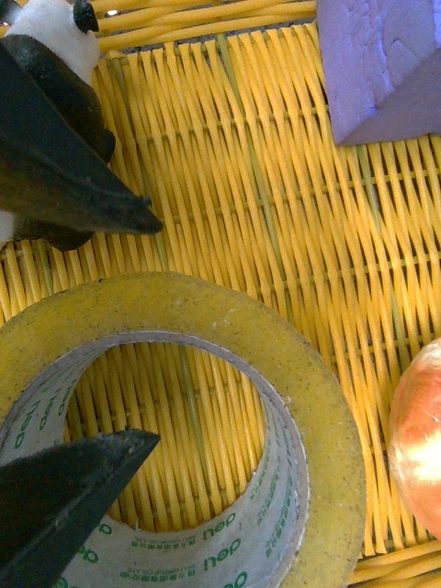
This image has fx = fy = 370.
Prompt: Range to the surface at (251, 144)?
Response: 5.8 inches

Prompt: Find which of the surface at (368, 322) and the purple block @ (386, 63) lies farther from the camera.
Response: the surface at (368, 322)

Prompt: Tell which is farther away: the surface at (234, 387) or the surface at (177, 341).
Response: the surface at (234, 387)

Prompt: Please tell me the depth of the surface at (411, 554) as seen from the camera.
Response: 5.6 inches

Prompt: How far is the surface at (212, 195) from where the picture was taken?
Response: 5.8 inches

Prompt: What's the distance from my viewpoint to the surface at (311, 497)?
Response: 3.7 inches

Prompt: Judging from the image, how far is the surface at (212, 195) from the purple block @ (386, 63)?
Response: 2.8 inches

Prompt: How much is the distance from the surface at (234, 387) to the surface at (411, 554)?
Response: 3.7 inches

